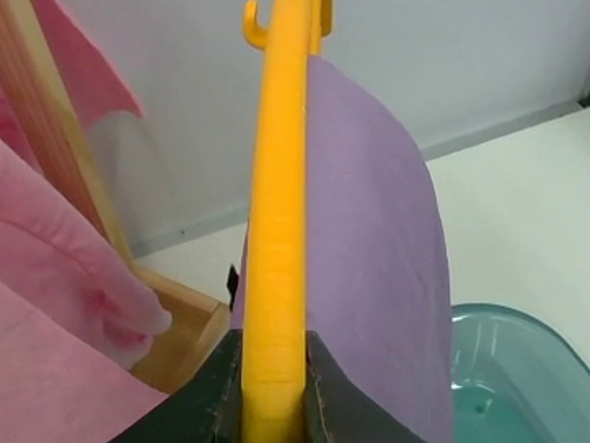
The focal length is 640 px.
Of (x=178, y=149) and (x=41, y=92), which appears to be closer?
(x=41, y=92)

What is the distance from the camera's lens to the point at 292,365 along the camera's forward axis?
0.104 m

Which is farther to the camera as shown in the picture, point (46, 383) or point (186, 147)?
point (186, 147)

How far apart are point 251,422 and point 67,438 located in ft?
0.543

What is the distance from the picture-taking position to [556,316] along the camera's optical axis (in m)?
0.634

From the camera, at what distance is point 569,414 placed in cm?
49.2

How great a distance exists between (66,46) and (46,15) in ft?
0.093

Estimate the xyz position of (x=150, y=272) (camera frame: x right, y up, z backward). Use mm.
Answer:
(-144, -52, -630)

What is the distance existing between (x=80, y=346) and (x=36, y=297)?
0.180 ft

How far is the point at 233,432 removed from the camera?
0.304 feet

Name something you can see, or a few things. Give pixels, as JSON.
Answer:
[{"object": "hanger", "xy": [274, 183]}, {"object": "trousers", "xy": [380, 248]}]

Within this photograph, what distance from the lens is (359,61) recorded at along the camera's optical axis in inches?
27.00

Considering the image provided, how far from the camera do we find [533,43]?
0.772 metres

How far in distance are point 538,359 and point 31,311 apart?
433 millimetres

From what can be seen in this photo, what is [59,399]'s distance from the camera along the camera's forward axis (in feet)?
0.722

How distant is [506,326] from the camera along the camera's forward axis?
0.532 metres

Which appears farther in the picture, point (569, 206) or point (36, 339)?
point (569, 206)

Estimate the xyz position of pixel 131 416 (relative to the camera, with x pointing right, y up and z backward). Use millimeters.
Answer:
(-65, -77, -246)
